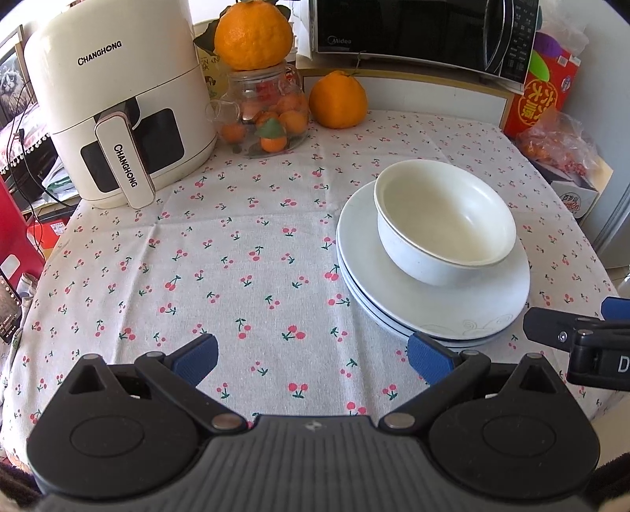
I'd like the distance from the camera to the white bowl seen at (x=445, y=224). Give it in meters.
0.234m
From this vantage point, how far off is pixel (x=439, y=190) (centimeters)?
23.5cm
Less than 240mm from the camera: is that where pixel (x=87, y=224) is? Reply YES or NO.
NO
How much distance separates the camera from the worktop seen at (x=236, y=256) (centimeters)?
27.7cm
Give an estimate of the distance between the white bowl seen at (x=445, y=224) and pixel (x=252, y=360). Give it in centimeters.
19.5cm
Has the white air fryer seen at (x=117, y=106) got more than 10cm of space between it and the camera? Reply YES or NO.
YES
